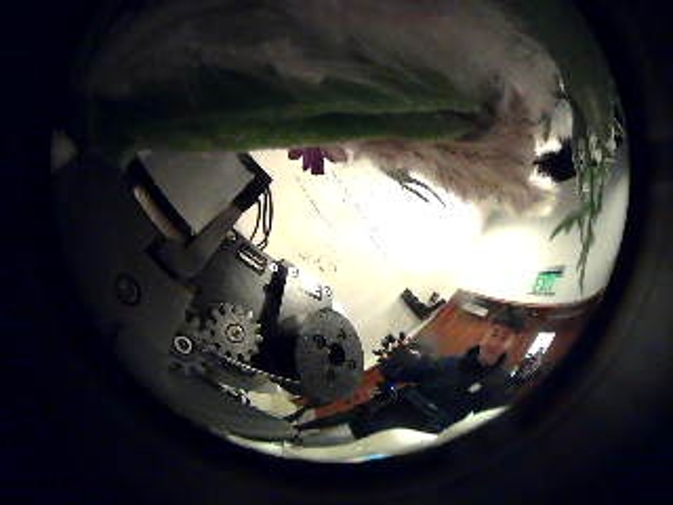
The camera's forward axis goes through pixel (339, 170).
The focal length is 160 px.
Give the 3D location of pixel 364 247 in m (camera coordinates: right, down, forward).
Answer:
(0.196, 0.576, 1.123)

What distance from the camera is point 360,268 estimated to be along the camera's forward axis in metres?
1.072

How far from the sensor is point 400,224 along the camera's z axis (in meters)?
1.223

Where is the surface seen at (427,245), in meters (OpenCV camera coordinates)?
(0.783, 0.654, 1.208)

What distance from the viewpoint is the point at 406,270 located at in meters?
1.116

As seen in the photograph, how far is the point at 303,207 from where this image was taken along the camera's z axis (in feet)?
3.755

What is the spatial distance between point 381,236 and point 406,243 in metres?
0.242

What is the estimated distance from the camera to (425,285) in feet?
3.590

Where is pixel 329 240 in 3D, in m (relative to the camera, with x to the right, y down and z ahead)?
(-0.071, 0.509, 1.099)

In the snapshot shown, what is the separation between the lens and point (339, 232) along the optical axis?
1.129 meters

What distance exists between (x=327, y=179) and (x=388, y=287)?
995 millimetres

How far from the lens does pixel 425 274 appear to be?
1.125m

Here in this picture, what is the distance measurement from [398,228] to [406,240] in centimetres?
13.6

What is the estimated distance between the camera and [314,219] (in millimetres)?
1128

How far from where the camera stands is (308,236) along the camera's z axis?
1085mm
